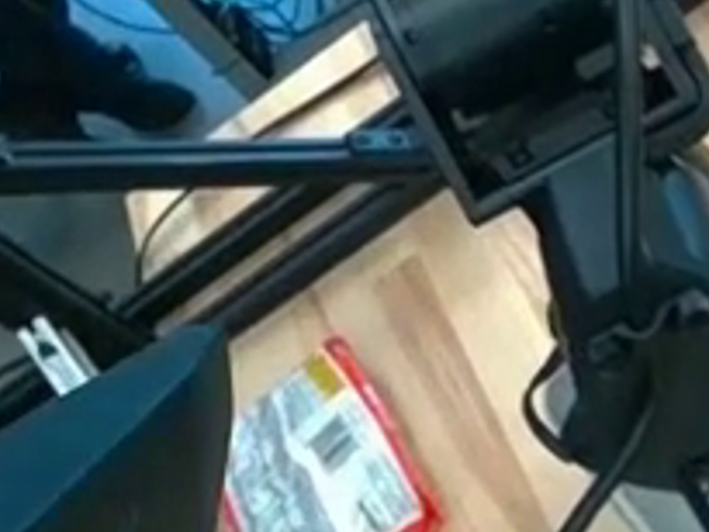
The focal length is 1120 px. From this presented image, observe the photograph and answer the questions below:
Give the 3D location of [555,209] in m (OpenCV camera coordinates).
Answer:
(0.058, -0.017, 0.320)

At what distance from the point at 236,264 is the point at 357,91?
0.145 meters

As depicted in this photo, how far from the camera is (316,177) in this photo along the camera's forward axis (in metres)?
0.654

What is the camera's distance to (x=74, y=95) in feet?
7.074

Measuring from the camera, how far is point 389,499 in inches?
22.26

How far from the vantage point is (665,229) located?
302 millimetres

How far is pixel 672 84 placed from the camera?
31.3 centimetres

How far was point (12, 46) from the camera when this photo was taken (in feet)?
6.453

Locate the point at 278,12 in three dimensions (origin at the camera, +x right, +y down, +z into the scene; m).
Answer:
(-0.133, -0.460, 2.026)

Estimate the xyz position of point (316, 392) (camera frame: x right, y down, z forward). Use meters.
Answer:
(-0.019, 0.067, 0.622)

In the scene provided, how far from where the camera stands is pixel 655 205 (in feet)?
1.011

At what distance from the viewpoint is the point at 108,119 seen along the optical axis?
2.238 meters

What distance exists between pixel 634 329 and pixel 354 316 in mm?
387

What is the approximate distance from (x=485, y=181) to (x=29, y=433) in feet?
0.856

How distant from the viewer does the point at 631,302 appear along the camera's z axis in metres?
0.298

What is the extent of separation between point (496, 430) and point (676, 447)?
0.259 m

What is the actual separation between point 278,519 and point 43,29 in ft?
5.328

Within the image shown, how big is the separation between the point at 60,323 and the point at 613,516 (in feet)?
1.113
